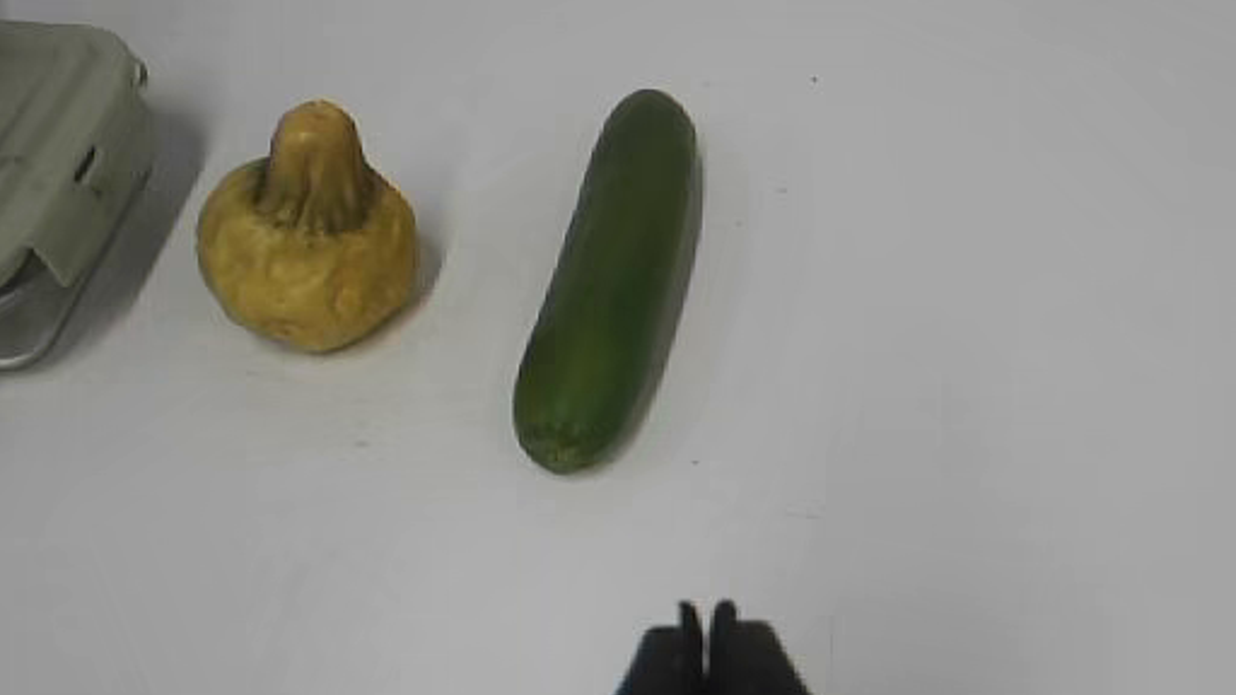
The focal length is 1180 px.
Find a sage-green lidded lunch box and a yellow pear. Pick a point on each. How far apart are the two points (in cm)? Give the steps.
Sage-green lidded lunch box: pixel (10, 150), depth ≈ 40.2 cm
Yellow pear: pixel (305, 237), depth ≈ 38.9 cm
Offset across the image ≈ 10.8 cm
Depth offset = 40.2 − 38.9 = 1.3 cm
Straight-line distance = √(offset across the image² + depth offset²) = √(10.8² + 1.3²) = 10.9 cm
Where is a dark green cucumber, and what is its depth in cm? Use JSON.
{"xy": [609, 276], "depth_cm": 39.8}
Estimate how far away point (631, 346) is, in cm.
39.1
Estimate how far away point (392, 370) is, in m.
0.426
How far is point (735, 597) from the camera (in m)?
0.371
